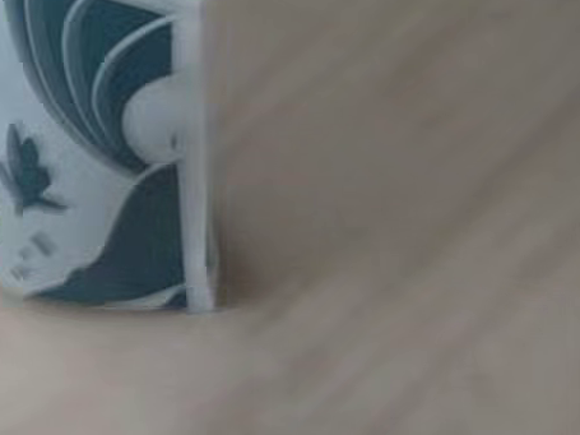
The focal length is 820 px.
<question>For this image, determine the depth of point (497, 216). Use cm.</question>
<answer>The depth is 17.8 cm.</answer>
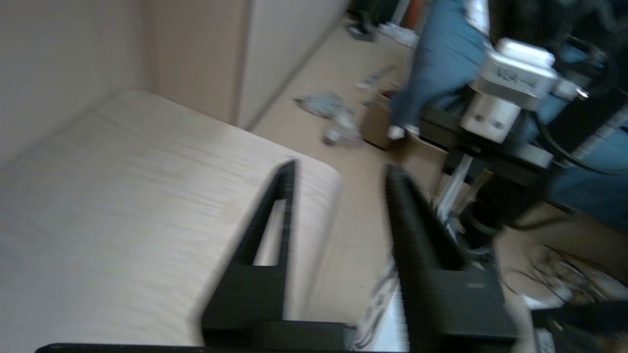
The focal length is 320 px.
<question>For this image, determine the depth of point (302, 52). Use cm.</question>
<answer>The depth is 207.7 cm.</answer>
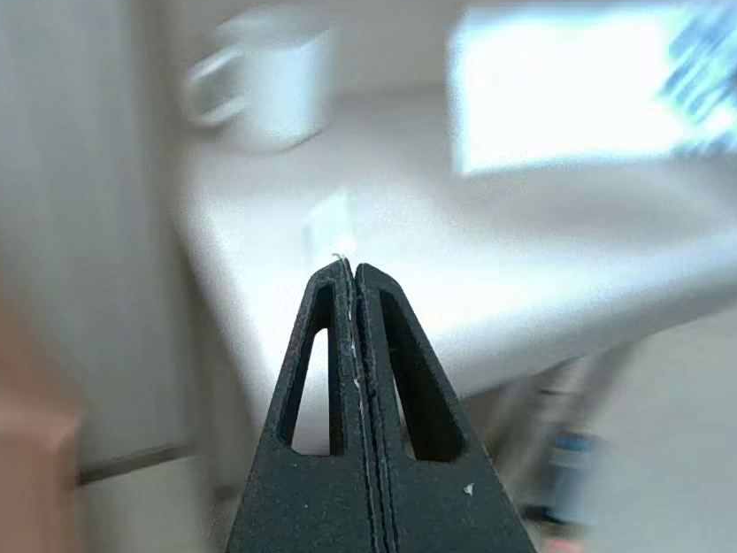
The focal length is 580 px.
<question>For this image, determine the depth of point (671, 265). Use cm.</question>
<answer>The depth is 46.3 cm.</answer>
